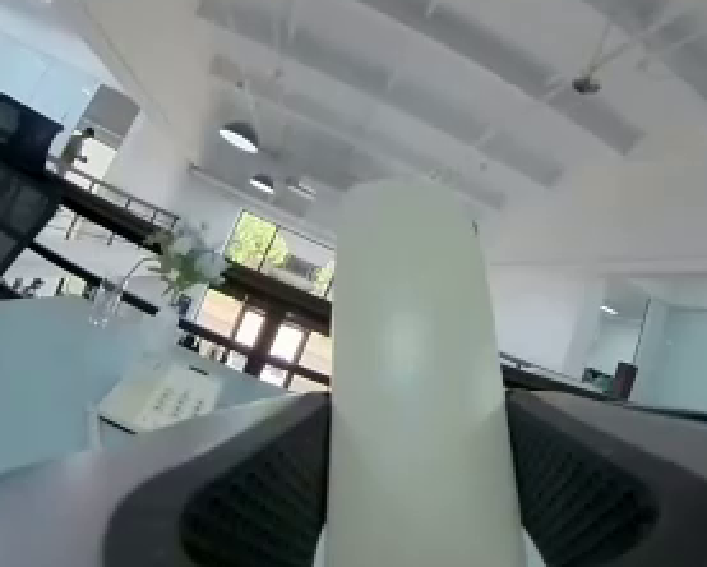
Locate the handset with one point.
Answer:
(414, 501)

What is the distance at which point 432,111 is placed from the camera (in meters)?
4.298

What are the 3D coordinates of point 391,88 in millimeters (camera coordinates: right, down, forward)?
(417, -2342, 4238)

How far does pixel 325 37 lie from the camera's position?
390.2cm

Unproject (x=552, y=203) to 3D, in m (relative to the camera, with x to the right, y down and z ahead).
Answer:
(2.639, -1.012, 4.617)

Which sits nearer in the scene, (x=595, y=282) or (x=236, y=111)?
(x=595, y=282)

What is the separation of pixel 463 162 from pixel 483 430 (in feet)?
17.553

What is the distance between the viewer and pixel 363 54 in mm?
3921

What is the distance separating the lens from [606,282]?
3969 millimetres

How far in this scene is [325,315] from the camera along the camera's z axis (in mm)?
1194

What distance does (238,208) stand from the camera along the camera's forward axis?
743.0 cm

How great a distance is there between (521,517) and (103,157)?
6075 millimetres

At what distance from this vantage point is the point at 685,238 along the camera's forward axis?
270.6 cm

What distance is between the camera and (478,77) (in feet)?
11.300

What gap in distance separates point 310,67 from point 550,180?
3.453 metres

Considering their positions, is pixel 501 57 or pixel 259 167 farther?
pixel 259 167

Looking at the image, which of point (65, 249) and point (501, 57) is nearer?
point (501, 57)

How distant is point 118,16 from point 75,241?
3210 mm
